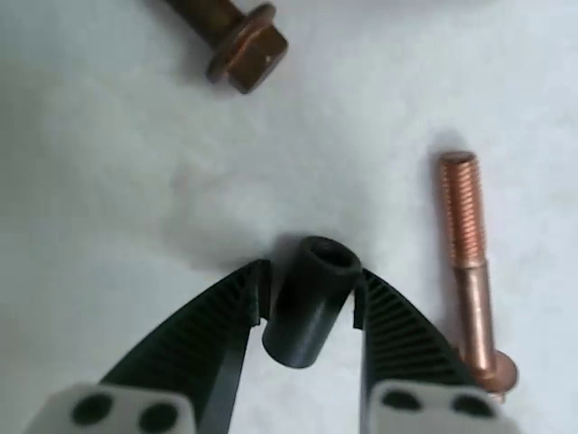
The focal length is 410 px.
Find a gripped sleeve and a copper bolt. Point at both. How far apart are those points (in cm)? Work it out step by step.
Gripped sleeve: pixel (307, 326), depth ≈ 12.3 cm
Copper bolt: pixel (470, 271), depth ≈ 11.2 cm
Offset across the image ≈ 4.8 cm
Depth offset = 12.3 − 11.2 = 1.1 cm
Straight-line distance = √(offset across the image² + depth offset²) = √(4.8² + 1.1²) = 4.9 cm
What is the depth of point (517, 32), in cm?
9.4
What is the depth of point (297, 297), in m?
0.121
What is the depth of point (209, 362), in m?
0.089
